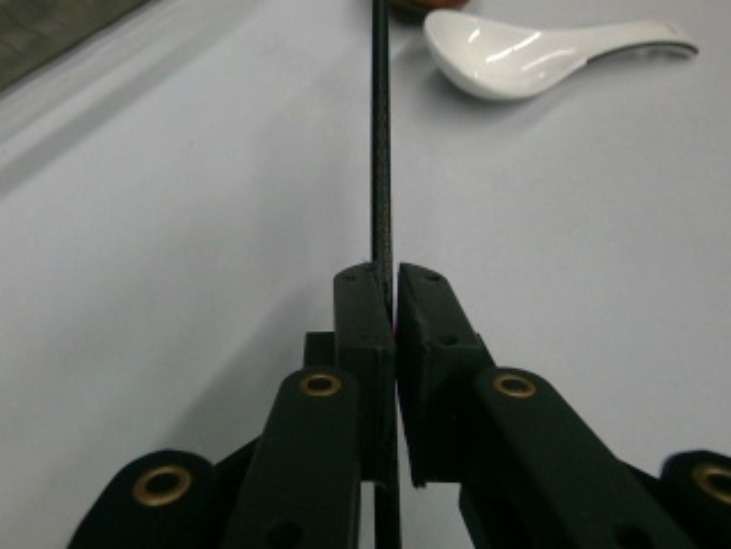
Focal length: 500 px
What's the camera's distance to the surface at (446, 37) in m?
0.171 metres
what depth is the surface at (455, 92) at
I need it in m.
0.191 metres
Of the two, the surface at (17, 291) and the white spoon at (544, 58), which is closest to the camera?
The surface at (17, 291)
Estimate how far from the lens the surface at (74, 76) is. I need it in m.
0.167 metres
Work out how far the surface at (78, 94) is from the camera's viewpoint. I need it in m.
0.164 metres
